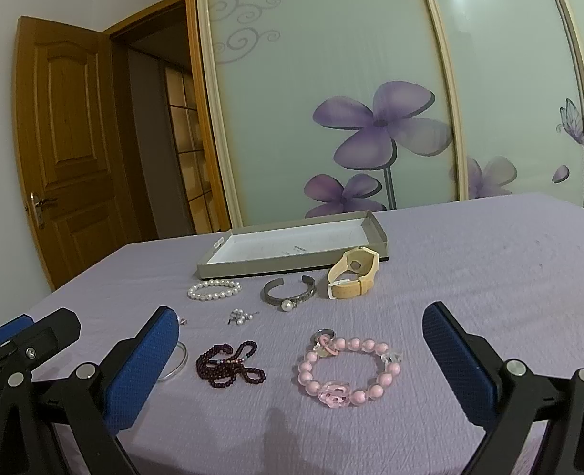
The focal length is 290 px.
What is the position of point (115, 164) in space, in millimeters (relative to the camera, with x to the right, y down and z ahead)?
(-1149, -455, 1613)

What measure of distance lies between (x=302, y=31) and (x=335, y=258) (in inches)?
32.17

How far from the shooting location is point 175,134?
265.4 cm

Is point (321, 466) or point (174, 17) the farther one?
point (174, 17)

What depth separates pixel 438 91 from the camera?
0.821 meters

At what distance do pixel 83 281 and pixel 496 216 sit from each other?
877 mm

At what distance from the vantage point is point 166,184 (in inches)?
96.23

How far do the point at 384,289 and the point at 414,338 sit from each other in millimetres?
98

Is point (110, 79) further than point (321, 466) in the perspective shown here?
Yes

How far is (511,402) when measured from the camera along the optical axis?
0.048 m

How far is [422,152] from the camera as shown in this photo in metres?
0.900

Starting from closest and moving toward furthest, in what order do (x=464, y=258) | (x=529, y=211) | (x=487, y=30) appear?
(x=464, y=258)
(x=529, y=211)
(x=487, y=30)

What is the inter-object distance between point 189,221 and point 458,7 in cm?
280.0

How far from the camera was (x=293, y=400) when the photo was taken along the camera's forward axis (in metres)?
0.205

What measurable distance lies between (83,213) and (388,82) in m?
1.600

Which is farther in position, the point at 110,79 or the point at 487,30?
the point at 110,79

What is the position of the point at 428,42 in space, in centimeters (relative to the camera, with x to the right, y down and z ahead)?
(46.6, -66.3, 76.3)

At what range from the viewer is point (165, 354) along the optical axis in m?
0.095

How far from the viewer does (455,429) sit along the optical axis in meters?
0.141

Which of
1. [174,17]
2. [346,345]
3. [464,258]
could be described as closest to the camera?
[346,345]

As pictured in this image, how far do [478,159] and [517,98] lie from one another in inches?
12.68

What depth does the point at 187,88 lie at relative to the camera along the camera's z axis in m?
2.976

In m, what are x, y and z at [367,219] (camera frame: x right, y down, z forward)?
(0.150, -0.035, 0.573)
